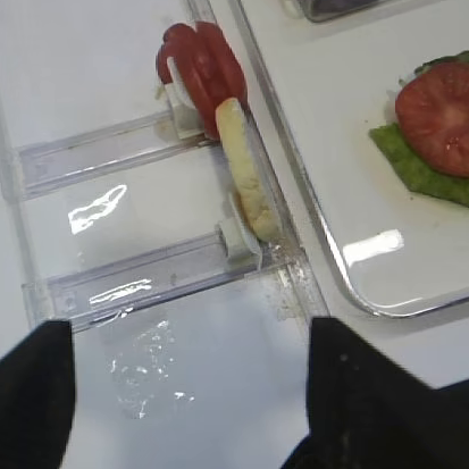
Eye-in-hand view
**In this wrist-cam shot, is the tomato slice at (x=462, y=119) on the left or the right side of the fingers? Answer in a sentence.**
In this image, the tomato slice at (x=462, y=119) sits on the gripper's right.

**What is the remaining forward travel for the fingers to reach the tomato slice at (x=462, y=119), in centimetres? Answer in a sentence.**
The forward offset of the tomato slice at (x=462, y=119) from the gripper's fingertips along the gripper's pointing direction is 24.7 cm.

